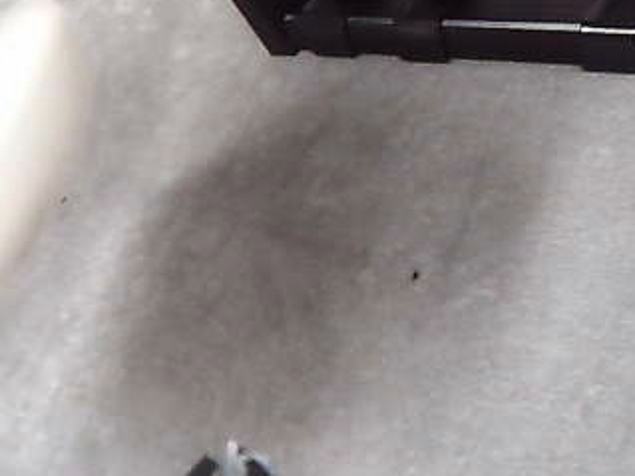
Input: What depth would a depth sensor at the camera report for the spot at (279, 194)?
Output: around 43.6 cm
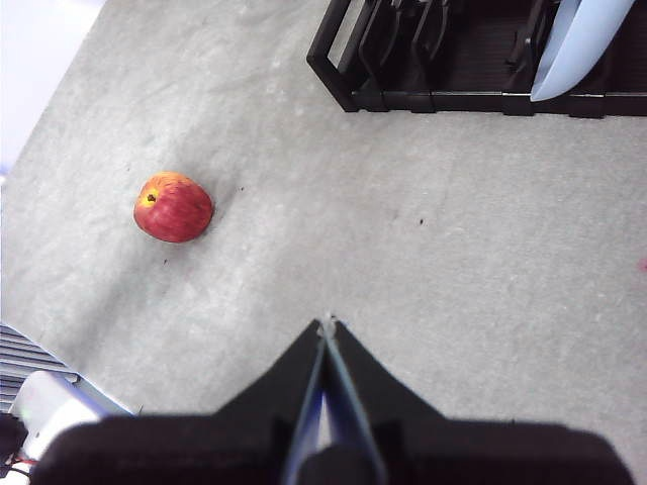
Input: What depth would a depth sensor at the camera report for the spot at (372, 89)?
Output: around 43.6 cm
